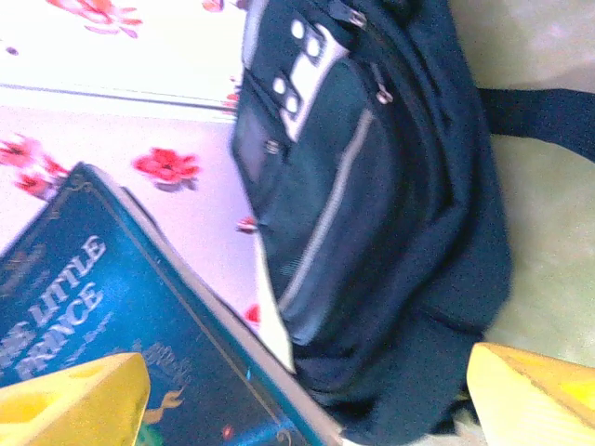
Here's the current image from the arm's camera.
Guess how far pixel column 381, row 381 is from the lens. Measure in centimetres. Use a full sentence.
From the viewpoint of this photo, pixel column 381, row 381 is 22.4 centimetres away.
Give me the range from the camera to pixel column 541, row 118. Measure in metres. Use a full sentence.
Pixel column 541, row 118 appears at a camera distance of 0.175 metres.
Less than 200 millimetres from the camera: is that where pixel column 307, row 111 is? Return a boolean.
false
